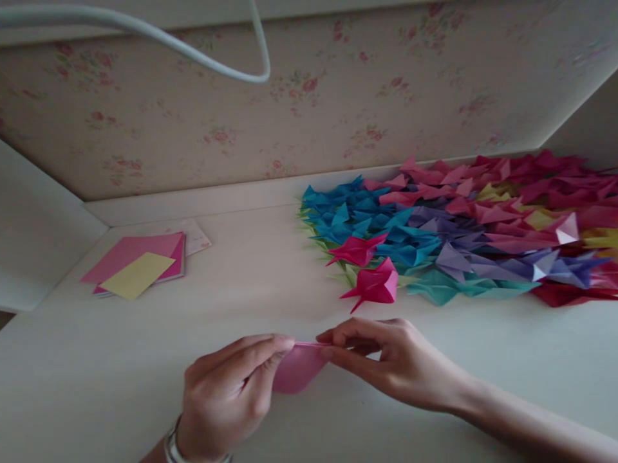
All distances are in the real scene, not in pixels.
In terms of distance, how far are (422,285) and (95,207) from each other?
772mm

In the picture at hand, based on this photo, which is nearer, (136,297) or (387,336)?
(387,336)

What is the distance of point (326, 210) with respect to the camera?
0.460 m

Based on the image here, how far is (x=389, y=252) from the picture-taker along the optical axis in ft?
1.096

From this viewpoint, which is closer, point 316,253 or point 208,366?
point 208,366

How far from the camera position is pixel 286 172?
50.0 centimetres

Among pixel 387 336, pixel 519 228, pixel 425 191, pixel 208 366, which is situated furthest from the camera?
pixel 425 191

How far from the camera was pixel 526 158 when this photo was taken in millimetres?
488

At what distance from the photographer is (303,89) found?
35.4 centimetres

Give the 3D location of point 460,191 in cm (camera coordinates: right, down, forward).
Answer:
(29.7, -10.7, 42.5)

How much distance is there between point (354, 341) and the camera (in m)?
0.245

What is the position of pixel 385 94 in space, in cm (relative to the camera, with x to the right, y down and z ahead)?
(14.5, -34.9, 39.6)

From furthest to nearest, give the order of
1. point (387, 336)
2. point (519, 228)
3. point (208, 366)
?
point (519, 228) > point (387, 336) > point (208, 366)

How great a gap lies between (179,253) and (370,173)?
1.641 feet

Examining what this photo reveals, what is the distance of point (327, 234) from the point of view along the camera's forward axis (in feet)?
1.229

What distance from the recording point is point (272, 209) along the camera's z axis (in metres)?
0.508

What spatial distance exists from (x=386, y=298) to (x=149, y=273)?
421 mm

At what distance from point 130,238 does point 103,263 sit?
0.297ft

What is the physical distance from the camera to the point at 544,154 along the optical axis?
0.490 meters

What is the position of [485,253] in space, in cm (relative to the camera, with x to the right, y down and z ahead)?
(28.7, 4.7, 35.8)

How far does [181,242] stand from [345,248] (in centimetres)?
35.9

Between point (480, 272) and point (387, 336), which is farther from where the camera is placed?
point (480, 272)

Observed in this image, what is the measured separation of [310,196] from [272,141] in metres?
0.178
